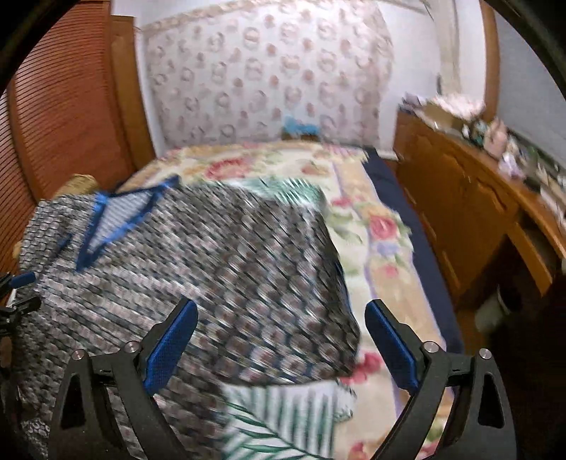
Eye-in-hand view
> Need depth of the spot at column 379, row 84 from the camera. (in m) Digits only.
1.36
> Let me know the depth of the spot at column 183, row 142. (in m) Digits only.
1.90
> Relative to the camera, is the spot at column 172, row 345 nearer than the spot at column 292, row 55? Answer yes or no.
yes
